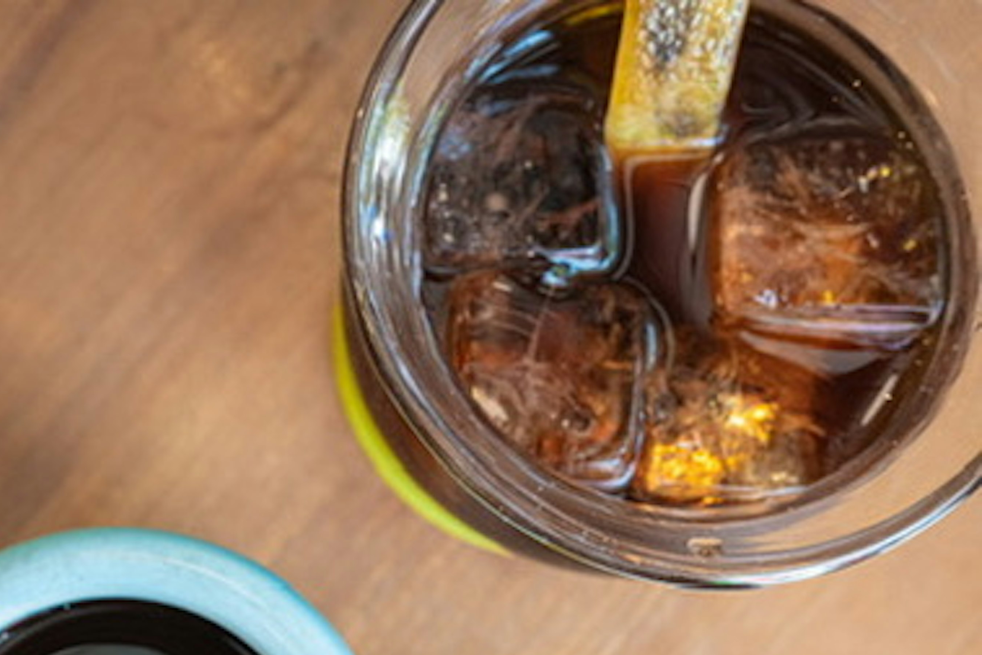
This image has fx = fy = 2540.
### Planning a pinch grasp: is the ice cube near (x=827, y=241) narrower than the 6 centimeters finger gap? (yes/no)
yes

